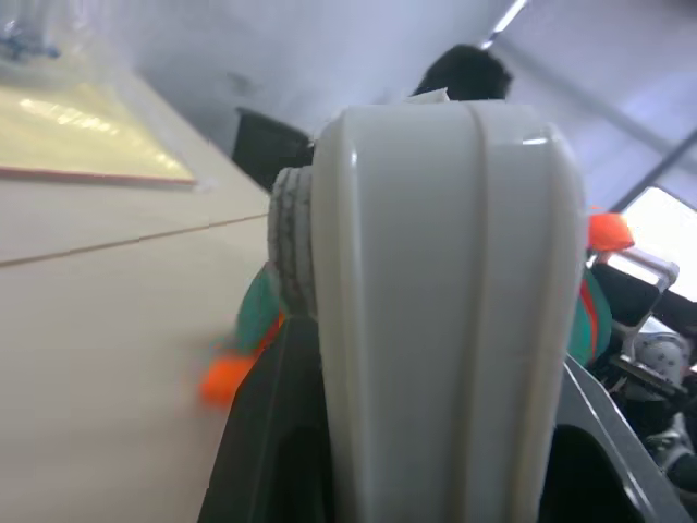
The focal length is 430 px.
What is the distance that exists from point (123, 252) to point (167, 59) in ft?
2.059

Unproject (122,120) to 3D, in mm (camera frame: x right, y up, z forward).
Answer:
(-237, 150, 447)

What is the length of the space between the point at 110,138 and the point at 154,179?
0.181 feet

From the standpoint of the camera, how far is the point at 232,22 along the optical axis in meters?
0.846

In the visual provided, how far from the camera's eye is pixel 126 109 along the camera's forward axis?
0.465 metres

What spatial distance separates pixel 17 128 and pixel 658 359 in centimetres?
49.5

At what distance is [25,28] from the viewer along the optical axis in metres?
0.396

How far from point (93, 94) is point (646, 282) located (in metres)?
0.512

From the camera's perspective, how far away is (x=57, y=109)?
0.381 metres

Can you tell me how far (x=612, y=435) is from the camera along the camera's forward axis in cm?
6.2

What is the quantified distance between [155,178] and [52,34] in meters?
0.178

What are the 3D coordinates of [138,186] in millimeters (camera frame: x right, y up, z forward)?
(-196, 72, 400)

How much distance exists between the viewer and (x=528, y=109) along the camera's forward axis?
6.2 centimetres

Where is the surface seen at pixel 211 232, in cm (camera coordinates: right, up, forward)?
(-13.8, 3.1, 43.3)

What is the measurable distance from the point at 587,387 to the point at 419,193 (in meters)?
0.044

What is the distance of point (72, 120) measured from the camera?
390mm

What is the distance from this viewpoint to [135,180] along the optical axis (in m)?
0.405

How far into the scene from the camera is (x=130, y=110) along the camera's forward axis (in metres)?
0.469
